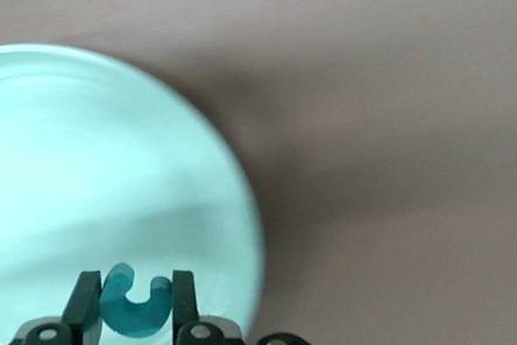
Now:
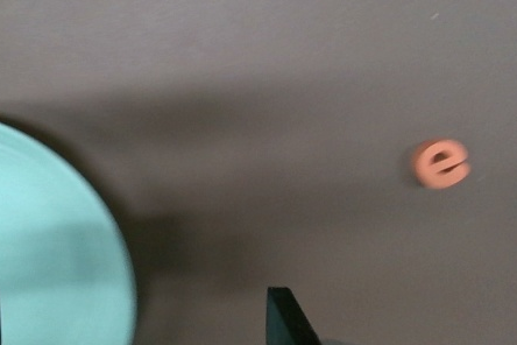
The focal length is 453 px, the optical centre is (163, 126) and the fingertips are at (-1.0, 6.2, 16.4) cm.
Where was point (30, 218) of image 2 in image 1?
[145, 177]
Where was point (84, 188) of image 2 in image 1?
[210, 139]
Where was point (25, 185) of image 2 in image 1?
[136, 137]
